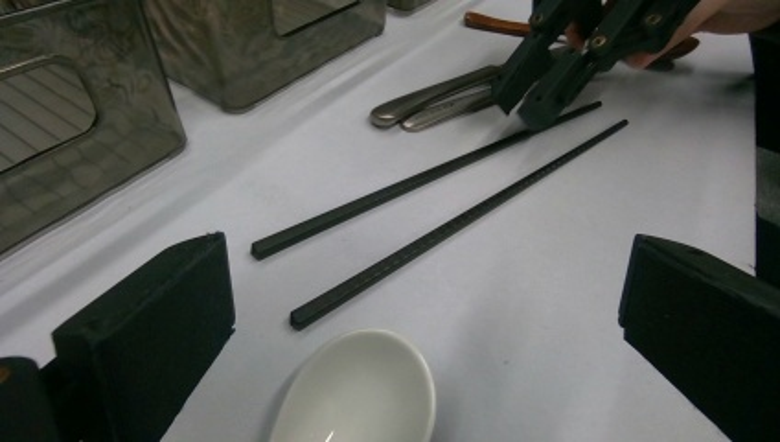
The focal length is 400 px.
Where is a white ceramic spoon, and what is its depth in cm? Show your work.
Pixel: (361, 396)
Edges: (291, 385), (433, 385)
Size in pixels = 433 - 291 = 142 px
Physical size ≈ 4.2 cm
Distance from the camera = focal length × physical size / size in pixels = 400 × 4.2 / 142 = 11.8 cm
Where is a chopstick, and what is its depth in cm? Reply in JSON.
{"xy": [326, 302], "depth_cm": 15.0}
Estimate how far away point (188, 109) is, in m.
0.219
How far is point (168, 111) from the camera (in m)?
0.180
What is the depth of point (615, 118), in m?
0.259
